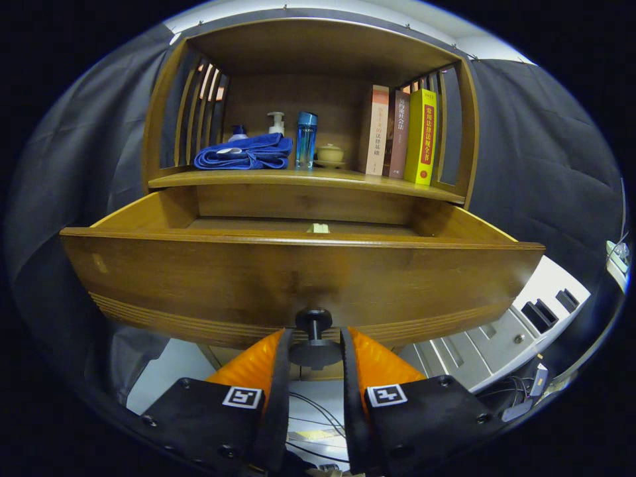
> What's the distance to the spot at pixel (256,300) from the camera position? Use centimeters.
I'd say 14.4 centimeters.
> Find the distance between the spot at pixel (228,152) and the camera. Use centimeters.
It's about 35.7 centimeters away.
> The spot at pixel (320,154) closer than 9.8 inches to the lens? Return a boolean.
False
